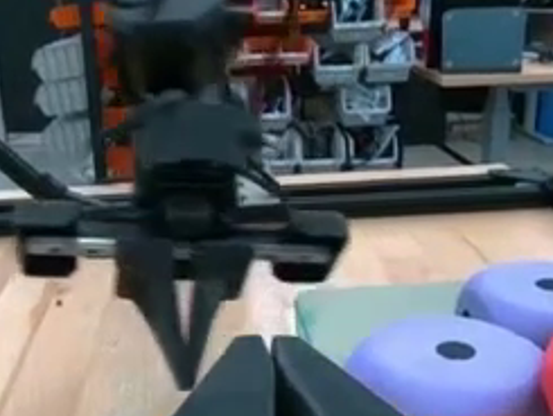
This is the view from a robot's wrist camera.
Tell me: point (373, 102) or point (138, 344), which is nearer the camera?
Point (138, 344).
